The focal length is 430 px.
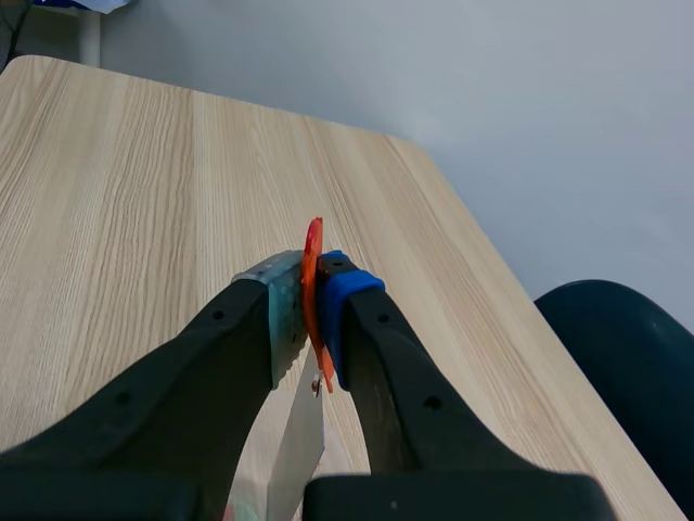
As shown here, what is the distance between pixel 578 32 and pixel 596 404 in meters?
0.512

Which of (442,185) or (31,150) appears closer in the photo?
(31,150)

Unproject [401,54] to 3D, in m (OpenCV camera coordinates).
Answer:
(0.078, -0.333, 0.693)

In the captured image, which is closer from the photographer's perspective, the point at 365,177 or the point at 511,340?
the point at 511,340

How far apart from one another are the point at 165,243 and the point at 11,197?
5.08 inches

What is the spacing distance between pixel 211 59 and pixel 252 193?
0.461m

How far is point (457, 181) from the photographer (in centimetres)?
77.5

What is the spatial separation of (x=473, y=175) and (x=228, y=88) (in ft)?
1.617

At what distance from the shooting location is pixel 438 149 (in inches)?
29.78

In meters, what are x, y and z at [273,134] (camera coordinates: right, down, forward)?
(-0.114, -0.175, 0.602)

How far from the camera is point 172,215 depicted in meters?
0.411

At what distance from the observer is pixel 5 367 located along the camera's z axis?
260mm

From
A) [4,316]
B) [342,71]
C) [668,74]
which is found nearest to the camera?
[4,316]

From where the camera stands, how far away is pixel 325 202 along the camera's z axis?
0.524 m

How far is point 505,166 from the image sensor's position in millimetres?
735

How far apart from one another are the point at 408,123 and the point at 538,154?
22.7 centimetres

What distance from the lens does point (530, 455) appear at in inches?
13.96

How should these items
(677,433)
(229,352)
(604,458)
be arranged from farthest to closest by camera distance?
(677,433), (604,458), (229,352)

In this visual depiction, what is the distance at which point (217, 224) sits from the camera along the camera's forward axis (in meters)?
0.425

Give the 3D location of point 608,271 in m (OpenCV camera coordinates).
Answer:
(0.470, 0.026, 0.776)

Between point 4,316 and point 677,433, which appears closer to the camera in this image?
point 4,316

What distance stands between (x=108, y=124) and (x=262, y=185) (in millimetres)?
185

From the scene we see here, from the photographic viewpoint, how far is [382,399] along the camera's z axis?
74 mm
